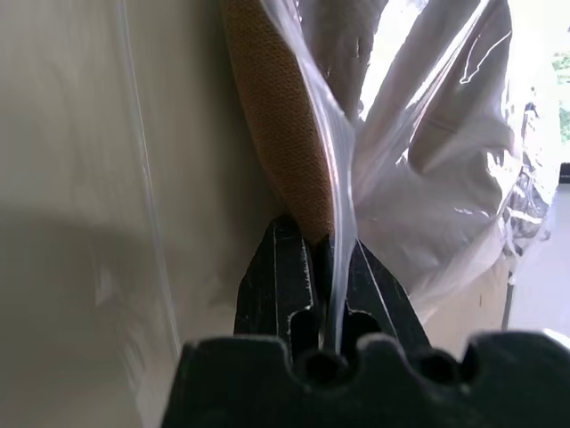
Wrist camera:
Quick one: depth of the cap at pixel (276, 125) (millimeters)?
78

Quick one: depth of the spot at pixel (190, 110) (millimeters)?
91

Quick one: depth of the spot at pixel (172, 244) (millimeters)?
91

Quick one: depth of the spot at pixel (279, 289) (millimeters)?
67

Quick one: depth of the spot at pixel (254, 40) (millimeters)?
76

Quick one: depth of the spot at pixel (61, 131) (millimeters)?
71

